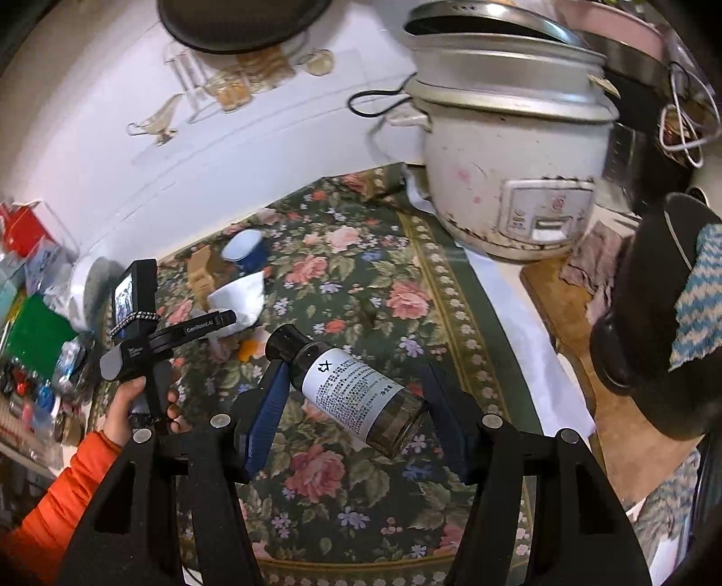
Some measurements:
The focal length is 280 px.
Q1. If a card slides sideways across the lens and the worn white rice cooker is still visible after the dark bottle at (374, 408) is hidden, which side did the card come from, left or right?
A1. left

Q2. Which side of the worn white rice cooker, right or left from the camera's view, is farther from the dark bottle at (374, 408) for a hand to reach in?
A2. right

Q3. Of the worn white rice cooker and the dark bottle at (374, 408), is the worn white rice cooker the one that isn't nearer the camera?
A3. yes

